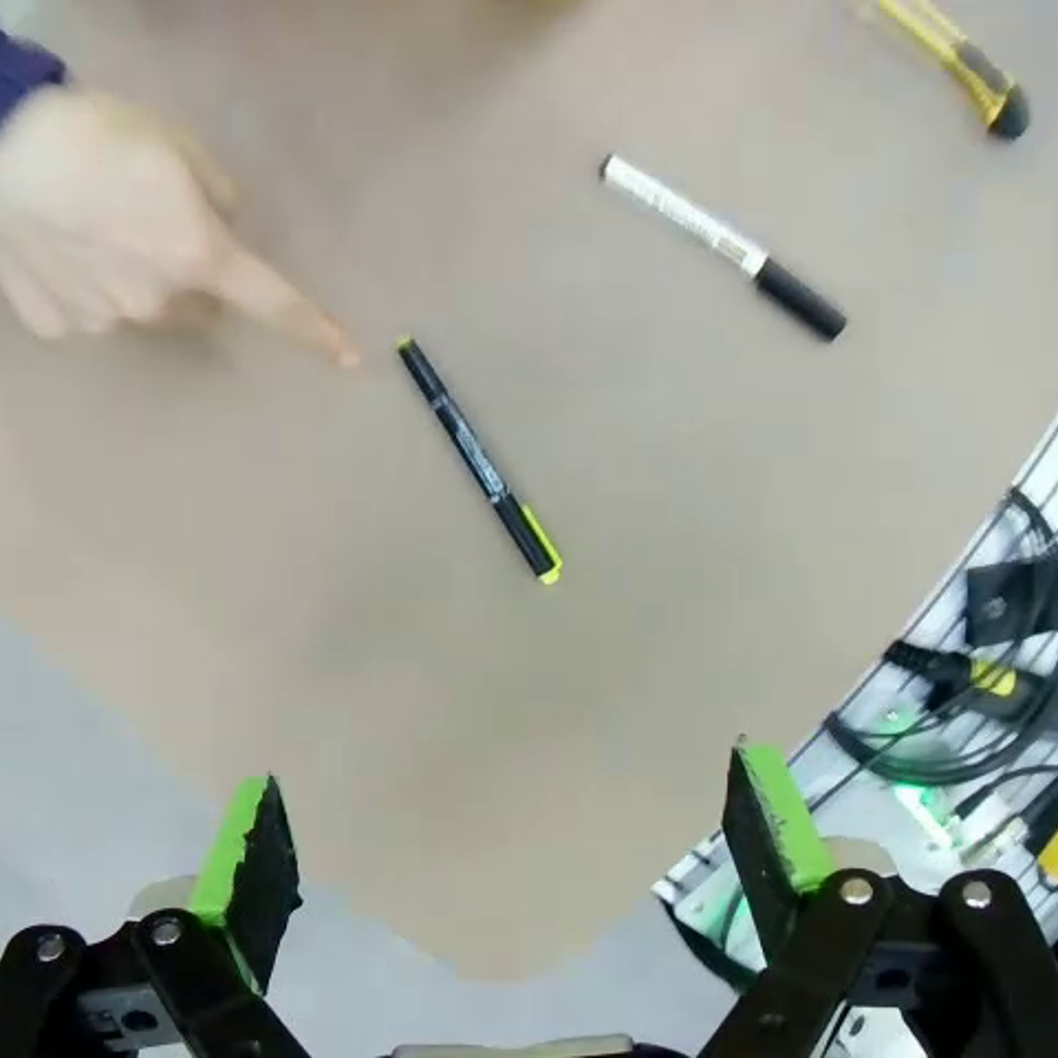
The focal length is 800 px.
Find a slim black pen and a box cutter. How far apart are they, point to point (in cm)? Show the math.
Slim black pen: pixel (479, 461), depth ≈ 36.2 cm
Box cutter: pixel (953, 62), depth ≈ 31.0 cm
Offset in the image plane ≈ 33.5 cm
Depth offset = 36.2 - 31.0 = 5.2 cm
Distance = √(offset in the image plane² + depth offset²) = √(33.5² + 5.2²) = 33.9 cm
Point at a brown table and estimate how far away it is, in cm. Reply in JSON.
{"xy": [305, 664], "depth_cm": 39.7}
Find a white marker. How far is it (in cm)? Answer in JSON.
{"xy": [721, 247], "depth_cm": 34.2}
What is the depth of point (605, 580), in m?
0.378
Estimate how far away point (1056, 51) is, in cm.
30.5
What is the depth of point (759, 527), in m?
0.369
